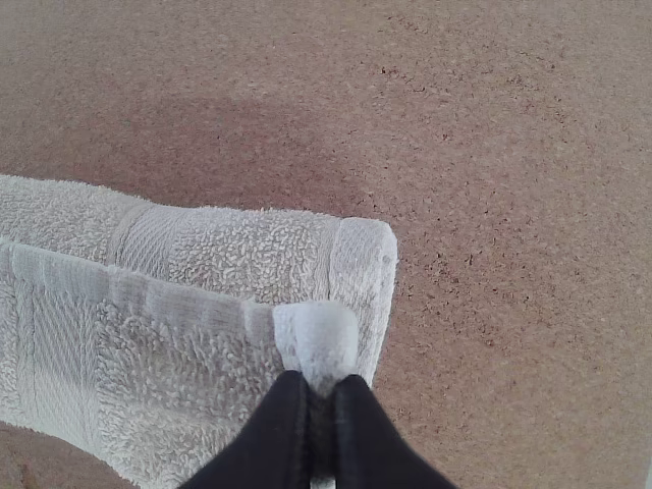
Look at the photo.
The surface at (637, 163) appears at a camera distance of 0.19 metres.
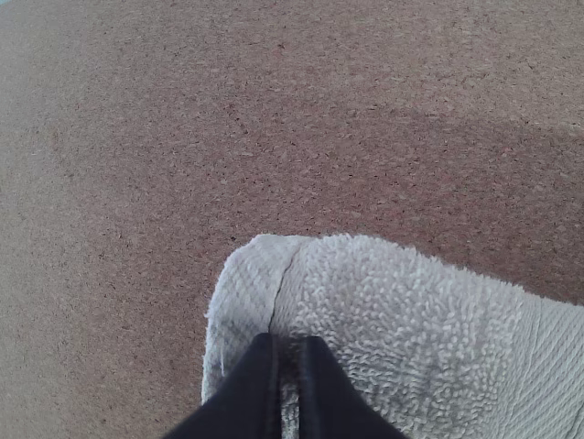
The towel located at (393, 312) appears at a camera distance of 0.10 metres.
